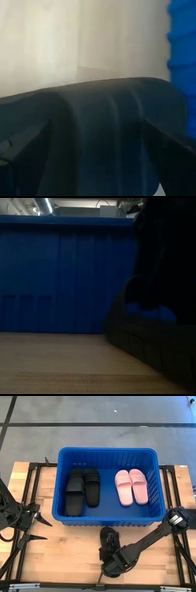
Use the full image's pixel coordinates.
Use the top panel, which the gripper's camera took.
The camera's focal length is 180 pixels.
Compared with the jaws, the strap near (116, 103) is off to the right.
